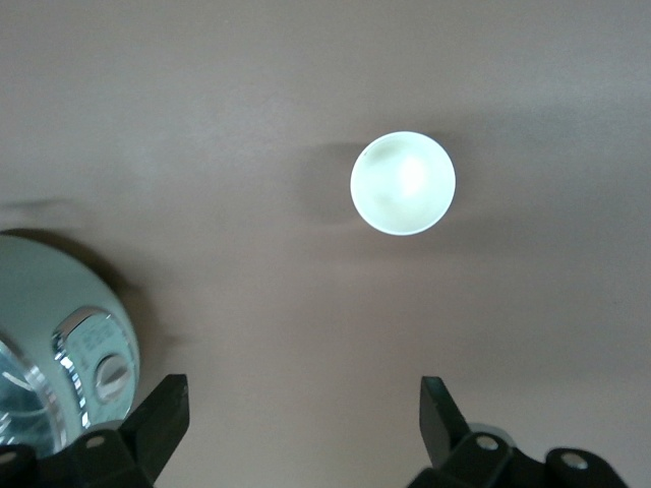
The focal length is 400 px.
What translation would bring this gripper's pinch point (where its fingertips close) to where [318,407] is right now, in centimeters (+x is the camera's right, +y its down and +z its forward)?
(-0.1, 11.6, 27.6)

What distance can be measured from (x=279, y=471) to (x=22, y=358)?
308 millimetres

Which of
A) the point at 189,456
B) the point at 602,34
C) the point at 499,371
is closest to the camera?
the point at 602,34

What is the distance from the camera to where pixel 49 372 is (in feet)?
0.96

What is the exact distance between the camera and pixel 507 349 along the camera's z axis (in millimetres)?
415

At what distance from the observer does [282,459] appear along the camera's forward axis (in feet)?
1.51

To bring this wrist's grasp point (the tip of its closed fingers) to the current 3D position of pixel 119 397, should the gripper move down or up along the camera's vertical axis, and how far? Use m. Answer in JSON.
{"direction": "down", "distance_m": 0.072}

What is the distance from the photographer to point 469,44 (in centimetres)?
33.9

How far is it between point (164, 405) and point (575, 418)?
0.47m

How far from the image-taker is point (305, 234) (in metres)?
0.39

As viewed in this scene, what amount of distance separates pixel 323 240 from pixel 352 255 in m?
0.03

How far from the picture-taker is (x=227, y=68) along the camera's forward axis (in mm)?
350

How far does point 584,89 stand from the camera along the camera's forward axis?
346 mm

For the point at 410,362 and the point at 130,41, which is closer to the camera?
the point at 130,41

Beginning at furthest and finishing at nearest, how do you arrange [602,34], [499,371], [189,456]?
1. [189,456]
2. [499,371]
3. [602,34]

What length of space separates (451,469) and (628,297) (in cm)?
41.0

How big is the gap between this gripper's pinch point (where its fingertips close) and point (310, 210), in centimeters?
23.9

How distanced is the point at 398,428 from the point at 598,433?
0.737 ft

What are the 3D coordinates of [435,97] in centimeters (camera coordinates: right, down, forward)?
(9.6, -13.6, 35.2)

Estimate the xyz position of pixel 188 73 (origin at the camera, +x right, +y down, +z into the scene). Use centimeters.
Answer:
(-12.6, -15.7, 35.2)

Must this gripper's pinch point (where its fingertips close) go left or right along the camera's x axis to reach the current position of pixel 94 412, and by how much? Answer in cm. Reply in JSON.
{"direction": "left", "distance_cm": 18.4}

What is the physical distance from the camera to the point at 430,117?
1.169 ft

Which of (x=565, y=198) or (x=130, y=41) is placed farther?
(x=565, y=198)

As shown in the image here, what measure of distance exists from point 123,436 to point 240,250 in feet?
0.94

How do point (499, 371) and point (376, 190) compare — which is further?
point (499, 371)

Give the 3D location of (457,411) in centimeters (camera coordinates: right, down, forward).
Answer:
(4.0, 5.1, 12.2)

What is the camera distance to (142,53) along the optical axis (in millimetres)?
348
